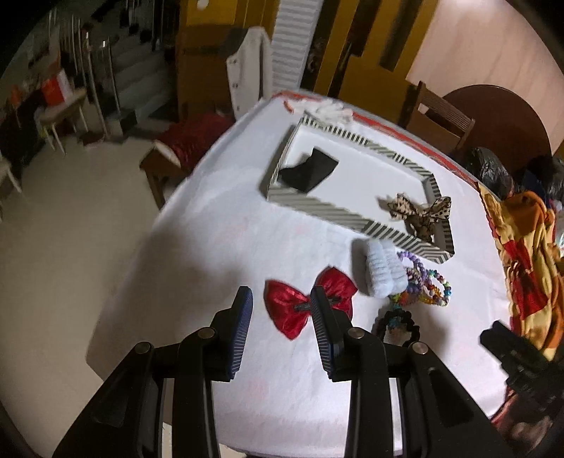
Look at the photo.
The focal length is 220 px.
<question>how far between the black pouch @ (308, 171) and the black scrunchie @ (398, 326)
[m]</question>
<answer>0.257 meters</answer>
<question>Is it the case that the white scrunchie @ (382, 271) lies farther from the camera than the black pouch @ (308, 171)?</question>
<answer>no</answer>
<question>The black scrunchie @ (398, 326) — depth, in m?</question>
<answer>Approximately 0.238 meters.</answer>
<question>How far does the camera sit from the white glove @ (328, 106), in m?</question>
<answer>0.521 meters.</answer>
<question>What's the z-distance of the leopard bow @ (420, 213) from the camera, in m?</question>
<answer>It's about 0.341 meters away.</answer>
